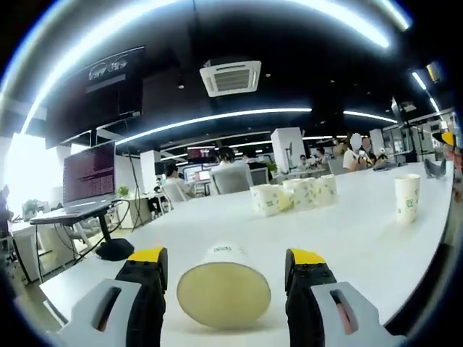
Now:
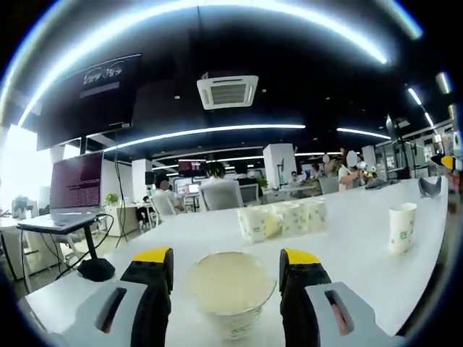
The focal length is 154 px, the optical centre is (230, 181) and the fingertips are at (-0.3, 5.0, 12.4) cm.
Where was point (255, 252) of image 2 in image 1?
[269, 226]
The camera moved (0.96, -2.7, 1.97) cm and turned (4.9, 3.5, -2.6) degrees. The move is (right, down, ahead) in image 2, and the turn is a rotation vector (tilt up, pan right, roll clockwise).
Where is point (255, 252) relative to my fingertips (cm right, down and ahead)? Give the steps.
Same point in image 1: (269, 226)
Lens distortion: too large to triangulate
Estimated depth ~ 32.8 cm
Right of the camera ~ 6.0 cm
Down from the camera ~ 16.7 cm
Offset = (right, down, depth) - fingertips = (6.0, 16.7, 32.8) - (-0.3, 5.0, 12.4) = (6.3, 11.7, 20.4) cm
Between the fingers? no
